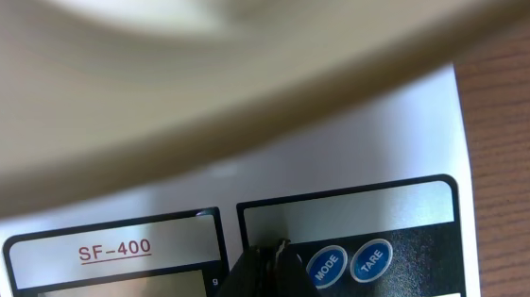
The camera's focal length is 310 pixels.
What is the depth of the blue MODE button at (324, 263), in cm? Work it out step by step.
Real span ~ 1.1 cm
Endpoints: (315, 254), (339, 277)
Span in pixels = sqrt((339 - 315)**2 + (277 - 254)**2) = 33 px
Distance from the camera = focal length * real span / span in pixels = 310 * 1.1 / 33 = 10.3 cm
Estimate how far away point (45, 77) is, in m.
0.094
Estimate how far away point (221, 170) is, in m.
0.093
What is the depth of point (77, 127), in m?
0.093
